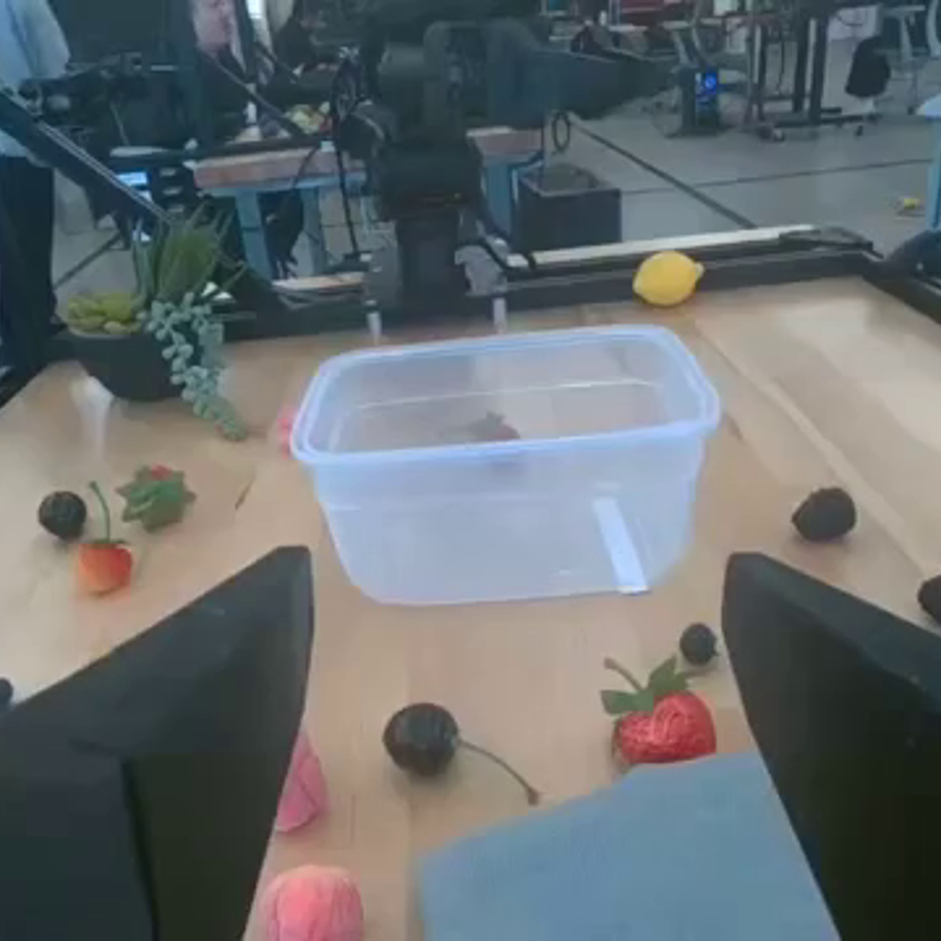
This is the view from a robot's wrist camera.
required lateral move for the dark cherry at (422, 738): Left.
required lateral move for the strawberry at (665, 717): Right.
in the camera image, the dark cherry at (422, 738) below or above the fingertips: Below.
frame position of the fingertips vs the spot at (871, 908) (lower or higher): Higher.
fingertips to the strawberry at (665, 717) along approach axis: 126 mm.
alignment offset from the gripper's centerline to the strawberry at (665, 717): Right: 58 mm and down: 110 mm.
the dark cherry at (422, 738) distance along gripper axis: 137 mm.
